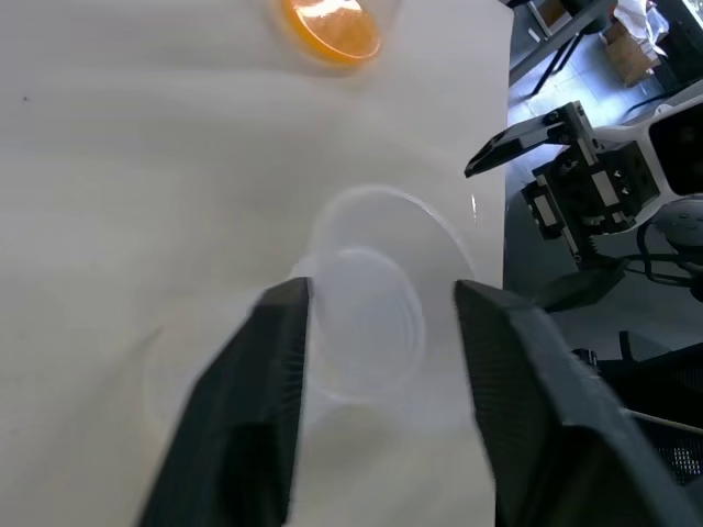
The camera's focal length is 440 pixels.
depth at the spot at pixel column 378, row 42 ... 16.8 in
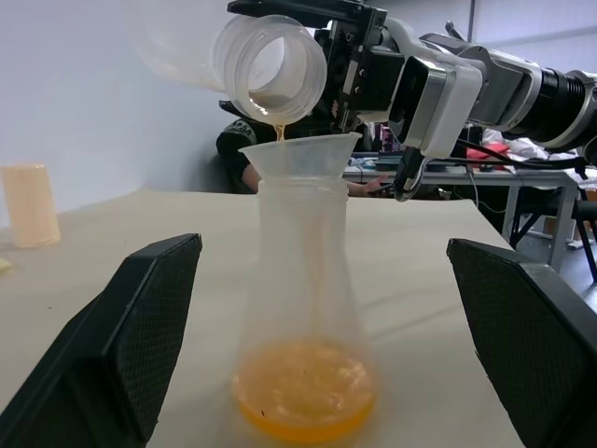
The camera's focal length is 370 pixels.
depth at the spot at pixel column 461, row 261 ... 3.8 in
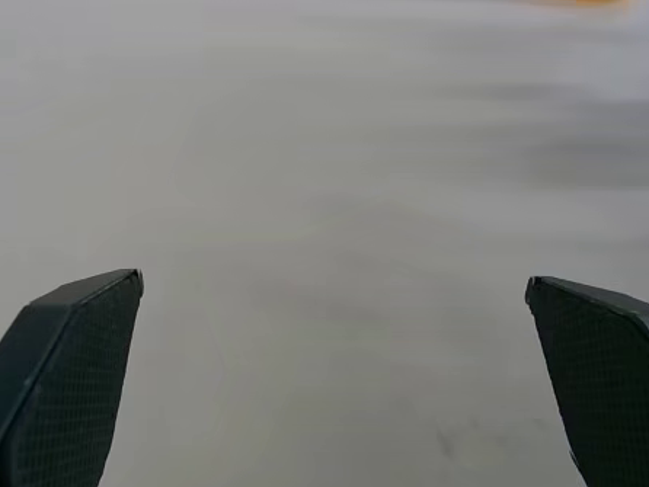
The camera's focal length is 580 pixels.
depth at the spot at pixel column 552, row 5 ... 16.5 in
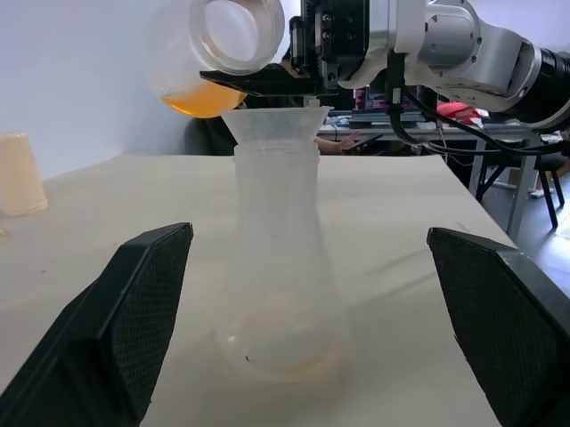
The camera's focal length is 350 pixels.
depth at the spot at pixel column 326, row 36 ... 8.1 in
